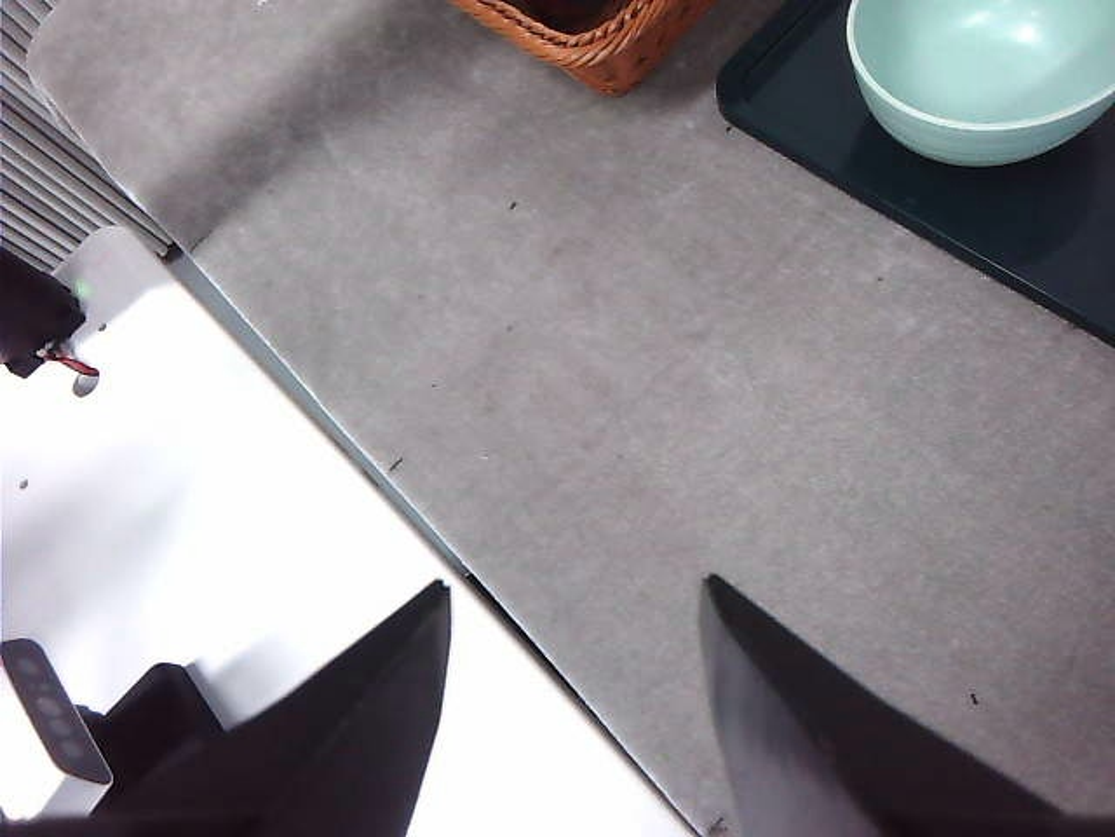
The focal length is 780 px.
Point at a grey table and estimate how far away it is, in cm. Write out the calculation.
Pixel: (697, 401)
Edge pixels: (442, 540), (830, 187)
Span in pixels = √((830 − 442)² + (540 − 187)²) = 525 px
Real span ≈ 25.4 cm
Distance from the camera = focal length × real span ÷ span in pixels = 780 × 25.4 ÷ 525 = 37.7 cm
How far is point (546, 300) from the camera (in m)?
0.409
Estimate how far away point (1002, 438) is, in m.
0.320
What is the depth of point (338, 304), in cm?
44.9
